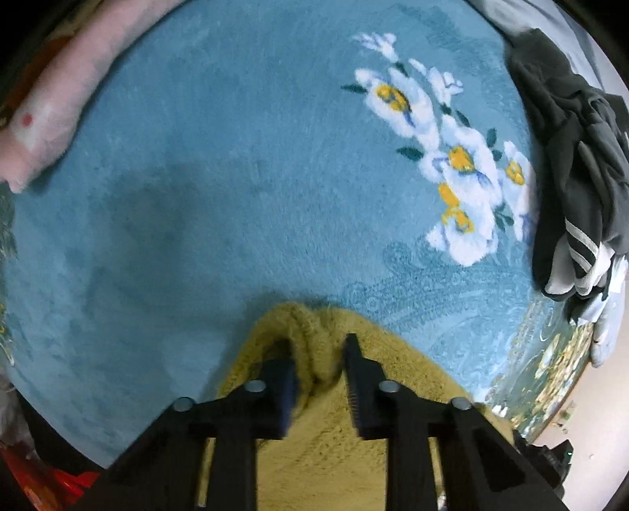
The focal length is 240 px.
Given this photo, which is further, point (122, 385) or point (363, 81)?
point (122, 385)

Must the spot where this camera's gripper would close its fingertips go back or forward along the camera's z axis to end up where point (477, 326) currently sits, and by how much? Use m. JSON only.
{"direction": "forward", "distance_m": 0.053}

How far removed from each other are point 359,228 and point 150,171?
0.13 m

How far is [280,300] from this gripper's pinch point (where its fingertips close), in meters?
0.03

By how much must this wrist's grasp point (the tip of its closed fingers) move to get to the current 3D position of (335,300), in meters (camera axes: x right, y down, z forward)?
(0.013, -0.017, 0.017)

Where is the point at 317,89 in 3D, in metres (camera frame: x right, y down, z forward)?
(0.001, -0.107, 0.112)

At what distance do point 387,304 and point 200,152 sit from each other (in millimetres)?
150

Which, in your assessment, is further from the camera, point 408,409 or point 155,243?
point 155,243

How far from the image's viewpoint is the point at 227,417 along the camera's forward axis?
0.06m

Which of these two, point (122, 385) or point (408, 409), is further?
point (122, 385)

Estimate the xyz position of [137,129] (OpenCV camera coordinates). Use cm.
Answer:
(-10.9, -8.7, 9.8)

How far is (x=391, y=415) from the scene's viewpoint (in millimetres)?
67

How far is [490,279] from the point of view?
0.17 meters

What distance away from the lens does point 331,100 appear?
0.378 ft

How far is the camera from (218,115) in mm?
108

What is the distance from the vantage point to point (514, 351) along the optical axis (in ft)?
0.71

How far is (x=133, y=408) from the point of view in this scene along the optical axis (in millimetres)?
143

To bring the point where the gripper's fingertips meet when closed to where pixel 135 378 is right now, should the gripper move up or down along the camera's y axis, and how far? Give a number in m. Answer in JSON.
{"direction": "down", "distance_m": 0.050}

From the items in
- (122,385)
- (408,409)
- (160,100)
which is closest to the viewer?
(408,409)

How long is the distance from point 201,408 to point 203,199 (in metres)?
0.10

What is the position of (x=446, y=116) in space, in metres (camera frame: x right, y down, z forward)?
(0.096, -0.113, 0.130)

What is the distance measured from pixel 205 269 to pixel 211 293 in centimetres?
1.5

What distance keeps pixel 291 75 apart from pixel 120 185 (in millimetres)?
123

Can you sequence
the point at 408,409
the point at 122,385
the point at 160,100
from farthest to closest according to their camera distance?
the point at 122,385, the point at 160,100, the point at 408,409

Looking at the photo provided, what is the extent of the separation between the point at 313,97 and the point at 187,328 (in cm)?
16.1

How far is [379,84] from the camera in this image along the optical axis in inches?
4.58

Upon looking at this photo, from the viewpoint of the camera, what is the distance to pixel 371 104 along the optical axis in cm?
11.9
